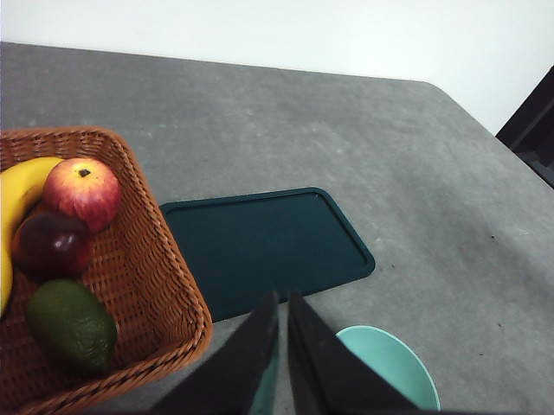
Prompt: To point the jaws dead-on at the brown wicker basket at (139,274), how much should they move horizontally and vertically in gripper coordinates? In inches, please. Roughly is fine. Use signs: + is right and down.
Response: -6, 5

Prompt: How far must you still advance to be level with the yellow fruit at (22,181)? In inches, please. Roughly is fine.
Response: 10

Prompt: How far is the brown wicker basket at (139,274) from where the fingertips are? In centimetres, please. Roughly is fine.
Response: 30

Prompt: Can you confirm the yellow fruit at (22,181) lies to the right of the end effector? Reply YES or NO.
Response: NO.

